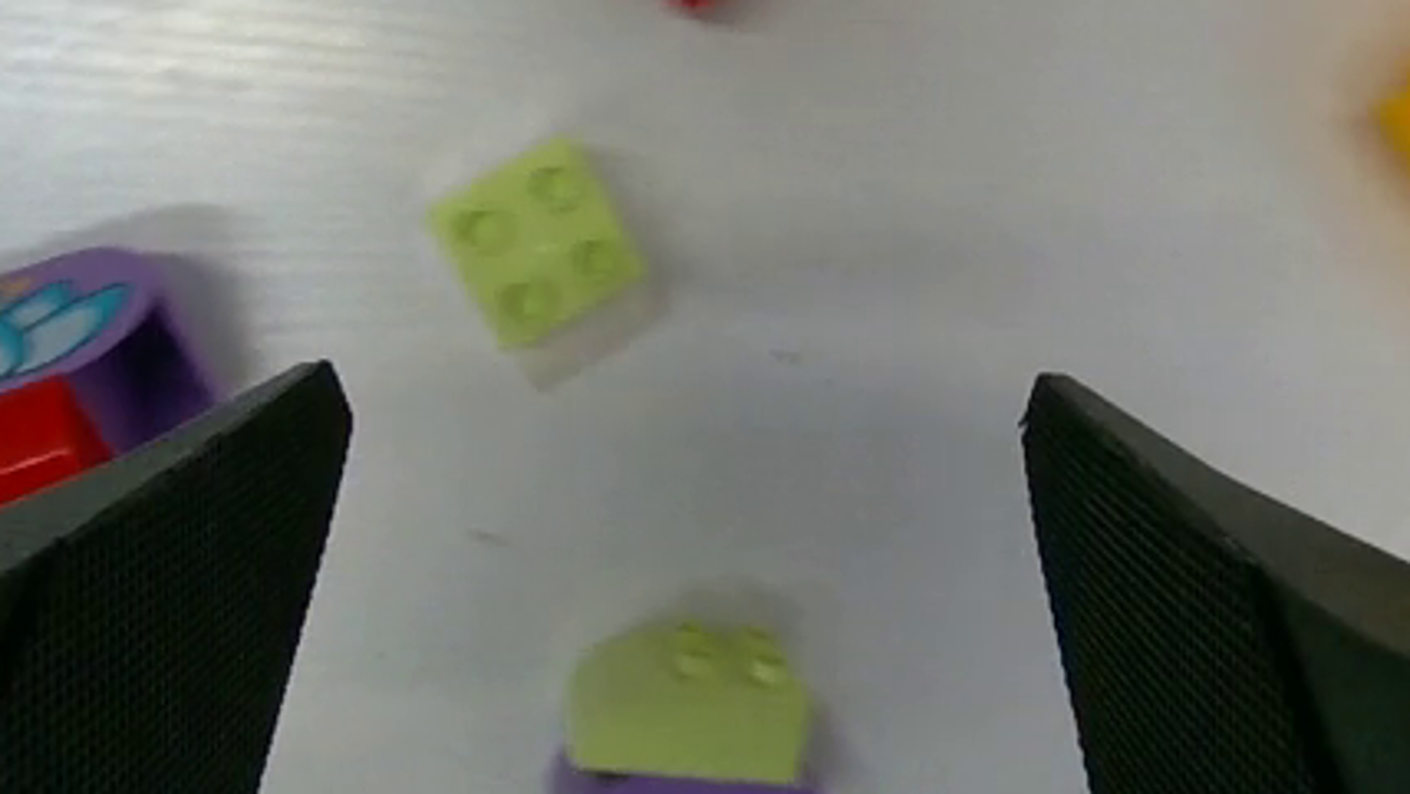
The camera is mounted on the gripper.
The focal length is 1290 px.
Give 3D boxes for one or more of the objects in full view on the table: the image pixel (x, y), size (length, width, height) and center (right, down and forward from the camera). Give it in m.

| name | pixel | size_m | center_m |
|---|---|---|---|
| green toy block | [667, 700] | [0.048, 0.027, 0.032] | [-0.005, 0.062, 0.289] |

